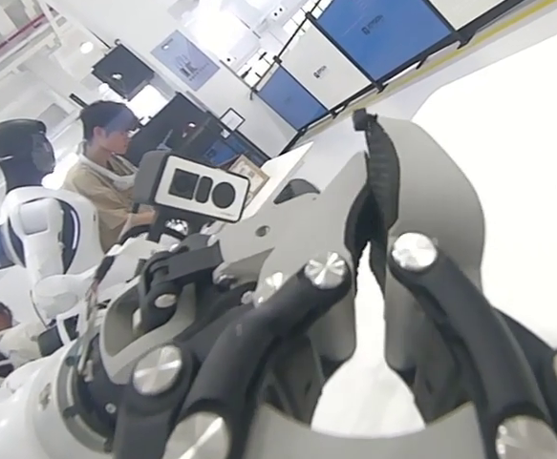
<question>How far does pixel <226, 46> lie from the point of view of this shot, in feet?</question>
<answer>About 24.2 feet.</answer>
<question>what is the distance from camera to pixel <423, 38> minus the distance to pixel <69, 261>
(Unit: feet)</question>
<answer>About 4.6 feet.</answer>
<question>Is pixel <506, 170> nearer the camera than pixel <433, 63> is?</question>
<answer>Yes.</answer>
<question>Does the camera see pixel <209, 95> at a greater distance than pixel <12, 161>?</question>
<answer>Yes.</answer>
